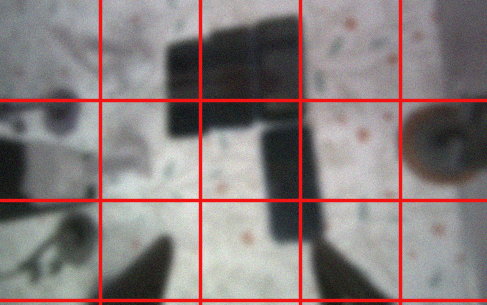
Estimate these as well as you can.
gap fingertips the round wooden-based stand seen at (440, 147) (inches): 10.6
